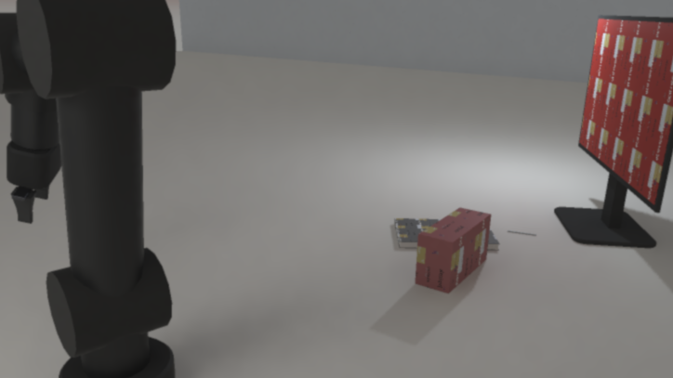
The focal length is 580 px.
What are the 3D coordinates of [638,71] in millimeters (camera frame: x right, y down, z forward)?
(588, -230, 1124)

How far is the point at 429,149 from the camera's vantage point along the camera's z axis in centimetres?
198.5

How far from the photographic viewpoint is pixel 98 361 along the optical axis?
0.668 m

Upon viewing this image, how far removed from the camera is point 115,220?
602 mm

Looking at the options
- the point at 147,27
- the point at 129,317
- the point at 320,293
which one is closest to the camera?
the point at 147,27

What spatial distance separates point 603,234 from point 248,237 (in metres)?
0.755

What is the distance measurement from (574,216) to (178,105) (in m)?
2.013

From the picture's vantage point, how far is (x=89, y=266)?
0.620 m

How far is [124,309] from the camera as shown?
25.54 inches

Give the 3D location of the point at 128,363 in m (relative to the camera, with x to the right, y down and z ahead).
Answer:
(-0.246, 0.207, 0.679)

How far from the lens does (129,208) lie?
0.608m

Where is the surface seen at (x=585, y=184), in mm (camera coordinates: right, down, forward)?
(701, -13, 1616)

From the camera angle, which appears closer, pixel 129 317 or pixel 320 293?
pixel 129 317

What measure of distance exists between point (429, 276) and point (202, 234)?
50.2 centimetres

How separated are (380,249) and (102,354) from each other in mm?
610

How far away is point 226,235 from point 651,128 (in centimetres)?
84.7

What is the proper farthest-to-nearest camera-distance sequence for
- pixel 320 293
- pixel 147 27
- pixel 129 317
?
1. pixel 320 293
2. pixel 129 317
3. pixel 147 27

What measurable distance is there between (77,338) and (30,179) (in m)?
0.325

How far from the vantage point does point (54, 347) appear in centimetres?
80.4

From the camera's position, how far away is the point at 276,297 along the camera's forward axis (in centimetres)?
95.3

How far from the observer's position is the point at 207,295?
0.956 m

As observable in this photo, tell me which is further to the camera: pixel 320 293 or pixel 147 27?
pixel 320 293
